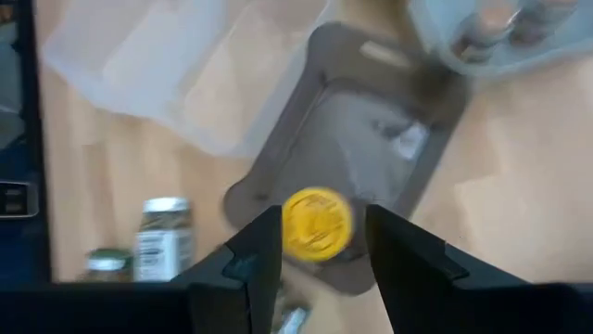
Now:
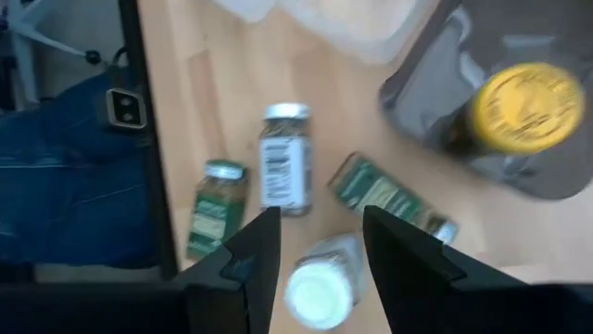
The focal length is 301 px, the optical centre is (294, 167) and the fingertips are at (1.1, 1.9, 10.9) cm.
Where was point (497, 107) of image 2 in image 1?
[292, 223]
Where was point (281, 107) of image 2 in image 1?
[158, 202]
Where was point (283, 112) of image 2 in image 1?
[158, 207]
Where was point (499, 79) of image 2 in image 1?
[295, 199]
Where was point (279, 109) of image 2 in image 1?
[156, 203]
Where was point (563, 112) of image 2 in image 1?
[338, 229]
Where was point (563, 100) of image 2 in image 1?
[337, 219]
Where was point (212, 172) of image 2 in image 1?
[93, 264]
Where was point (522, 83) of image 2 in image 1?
[308, 205]
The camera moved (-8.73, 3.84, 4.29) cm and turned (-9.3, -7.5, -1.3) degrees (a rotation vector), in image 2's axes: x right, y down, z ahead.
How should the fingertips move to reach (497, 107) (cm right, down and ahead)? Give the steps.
Same point in image 1: (292, 223)
Lens distortion: small
With the camera's turn undone = (292, 223) rotated by (9.3, 7.5, 1.3) degrees = (331, 174)
Shift in x = 331 - 497 = -166 px
Pixels from centre = 331 - 294 = 37 px
Depth = (focal length * move right - pixels from centre * move ahead) / shift = (301 * (-8.73) - 37 * 4.29) / (-166) = (-2627.73 - 158.73) / (-166) = -2786.46 / (-166) = 16.8 cm
Right of the camera ≈ 11.5 cm
Down from the camera ≈ -3.4 cm
From the fingertips = (right, down, depth) - fingertips = (11.5, -3.4, 16.8) - (1.1, 1.9, 10.9) = (10.4, -5.3, 5.9) cm
If I closed now, would that point be between the fingertips? no
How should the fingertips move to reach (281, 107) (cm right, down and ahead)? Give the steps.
Same point in image 1: (158, 202)
Lens distortion: small
With the camera's turn undone = (158, 202) rotated by (9.3, 7.5, 1.3) degrees = (203, 150)
Shift in x = 203 - 281 = -78 px
Pixels from centre = 203 - 294 = -91 px
Depth = (focal length * move right - pixels from centre * move ahead) / shift = (301 * (-8.73) - (-91) * 4.29) / (-78) = (-2627.73 - (-390.39)) / (-78) = -2237.34 / (-78) = 28.7 cm
Right of the camera = (x - centre x) * depth / focal length = (281 - 294) * 28.7 / 301 = -1.2 cm
Down from the camera = (y - centre y) * depth / focal length = (107 - 167) * 28.7 / 301 = -5.7 cm
From the fingertips = (right, down, depth) - fingertips = (-1.2, -5.7, 28.7) - (1.1, 1.9, 10.9) = (-2.3, -7.6, 17.8) cm
If I closed now, would that point be between the fingertips? no
